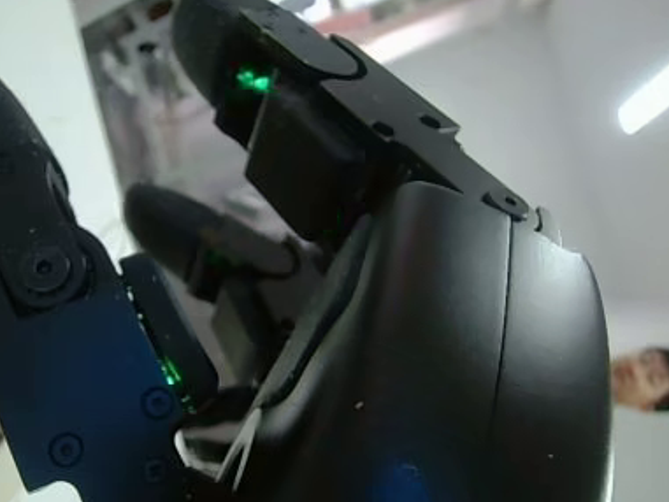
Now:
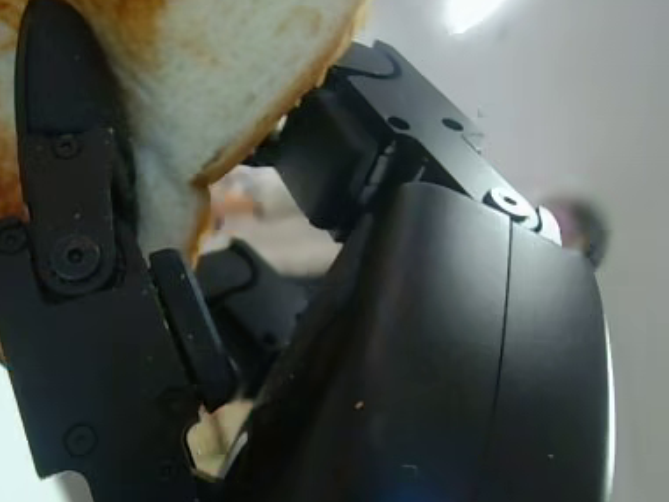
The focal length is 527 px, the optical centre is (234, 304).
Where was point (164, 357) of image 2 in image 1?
moved
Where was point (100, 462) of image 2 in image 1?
on the gripper
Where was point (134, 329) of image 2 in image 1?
moved
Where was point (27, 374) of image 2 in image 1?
on the gripper
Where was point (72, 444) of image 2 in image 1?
on the gripper
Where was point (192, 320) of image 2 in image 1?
on the gripper
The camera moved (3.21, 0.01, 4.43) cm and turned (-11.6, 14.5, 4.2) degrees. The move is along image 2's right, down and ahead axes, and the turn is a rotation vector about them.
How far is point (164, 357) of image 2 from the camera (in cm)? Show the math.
Same point in image 1: it moved, so can't triangulate
Estimated depth ≈ 7.5 cm
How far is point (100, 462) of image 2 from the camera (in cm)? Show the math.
Same point in image 1: it moves with the camera, so can't triangulate
Estimated depth ≈ 7.1 cm
